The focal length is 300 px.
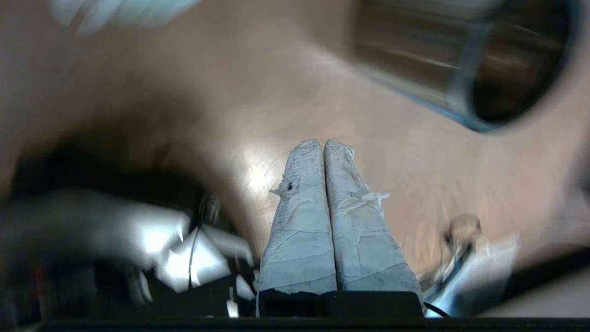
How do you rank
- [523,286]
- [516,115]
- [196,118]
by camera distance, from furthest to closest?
[523,286], [196,118], [516,115]

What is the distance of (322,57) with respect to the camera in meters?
0.631

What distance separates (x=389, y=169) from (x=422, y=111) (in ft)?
0.581

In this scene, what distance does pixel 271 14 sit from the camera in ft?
1.845

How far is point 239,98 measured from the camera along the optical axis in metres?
0.624

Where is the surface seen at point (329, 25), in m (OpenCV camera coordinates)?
(0.068, -0.285, 0.601)

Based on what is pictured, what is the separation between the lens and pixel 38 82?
1.672 feet

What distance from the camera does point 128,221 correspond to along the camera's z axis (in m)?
0.459

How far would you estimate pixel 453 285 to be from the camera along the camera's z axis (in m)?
1.148

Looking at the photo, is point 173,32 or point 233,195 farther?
point 233,195

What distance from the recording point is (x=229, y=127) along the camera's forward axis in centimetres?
64.7

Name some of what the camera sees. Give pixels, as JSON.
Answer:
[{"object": "steel bin", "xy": [465, 64]}]

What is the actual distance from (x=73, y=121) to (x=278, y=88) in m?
0.395

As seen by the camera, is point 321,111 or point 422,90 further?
point 321,111

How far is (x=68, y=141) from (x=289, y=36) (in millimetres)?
471

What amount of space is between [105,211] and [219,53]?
1.108 feet

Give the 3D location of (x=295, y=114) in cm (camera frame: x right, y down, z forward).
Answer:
(0.0, -11.8, 67.7)

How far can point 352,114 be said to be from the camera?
71.8cm
